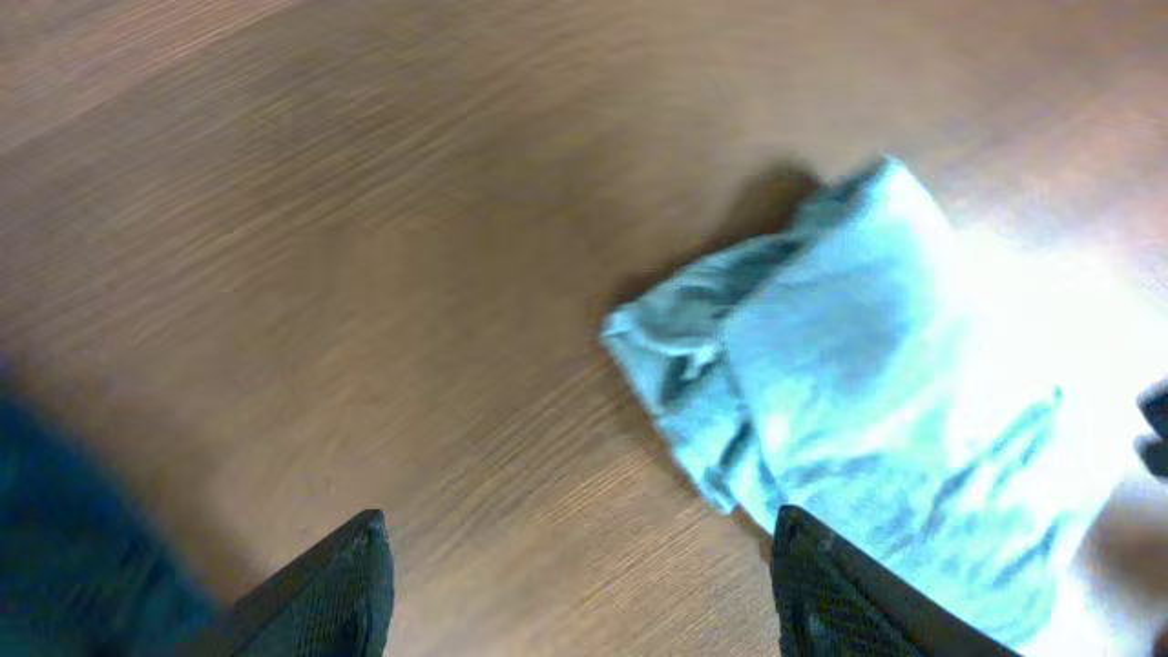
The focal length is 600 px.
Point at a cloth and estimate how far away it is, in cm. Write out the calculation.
Pixel: (853, 398)
Edges: (736, 246), (1042, 626)
Span in pixels = √((1042 − 736)² + (626 − 246)²) = 488 px
Actual span ≈ 23.7 cm
Depth = focal length × actual span / span in pixels = 600 × 23.7 / 488 = 29.1 cm
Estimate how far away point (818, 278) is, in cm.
29.3
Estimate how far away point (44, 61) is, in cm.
27.3
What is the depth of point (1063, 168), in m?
0.358
